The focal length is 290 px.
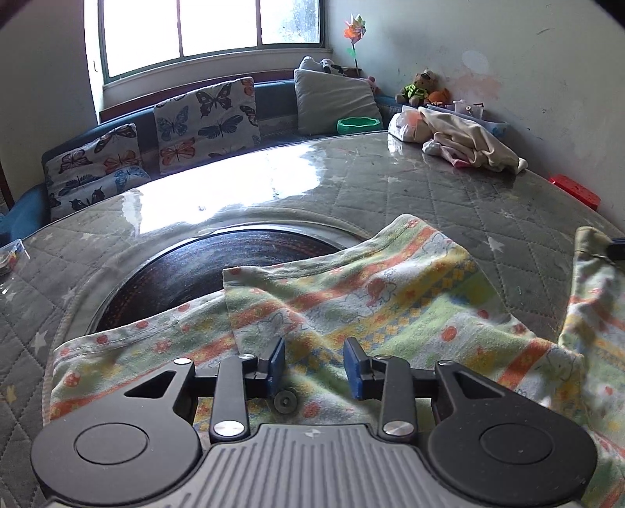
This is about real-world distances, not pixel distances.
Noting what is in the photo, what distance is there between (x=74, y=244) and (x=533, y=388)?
472mm

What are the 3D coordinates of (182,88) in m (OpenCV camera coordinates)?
(-0.929, -1.337, 1.579)

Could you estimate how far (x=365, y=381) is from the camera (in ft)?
0.345

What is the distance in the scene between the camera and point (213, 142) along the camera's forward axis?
1431mm

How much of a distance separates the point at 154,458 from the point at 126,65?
274.1cm

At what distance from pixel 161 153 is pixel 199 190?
1361 millimetres

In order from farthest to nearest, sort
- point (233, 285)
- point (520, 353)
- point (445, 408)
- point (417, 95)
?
point (417, 95), point (233, 285), point (520, 353), point (445, 408)

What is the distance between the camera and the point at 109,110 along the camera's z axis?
1348 mm

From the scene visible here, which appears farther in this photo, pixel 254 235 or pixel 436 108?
pixel 436 108

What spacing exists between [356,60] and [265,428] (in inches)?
110.30

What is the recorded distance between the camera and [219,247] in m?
0.258

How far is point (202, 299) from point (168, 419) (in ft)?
0.502

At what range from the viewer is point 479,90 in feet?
4.237

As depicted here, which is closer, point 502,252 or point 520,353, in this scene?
point 520,353

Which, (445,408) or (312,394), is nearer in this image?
(445,408)

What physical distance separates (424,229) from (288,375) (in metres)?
0.149

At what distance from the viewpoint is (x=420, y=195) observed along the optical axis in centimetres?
32.9

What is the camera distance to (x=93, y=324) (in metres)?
0.186

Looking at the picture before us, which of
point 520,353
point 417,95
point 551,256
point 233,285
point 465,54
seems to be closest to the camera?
point 520,353

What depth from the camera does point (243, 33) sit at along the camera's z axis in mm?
1849

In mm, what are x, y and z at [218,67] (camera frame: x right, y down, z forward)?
(-801, -1753, 1865)

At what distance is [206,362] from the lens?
16.7 cm

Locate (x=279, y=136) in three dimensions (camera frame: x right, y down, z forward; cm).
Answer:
(-21.4, -88.5, 166.6)
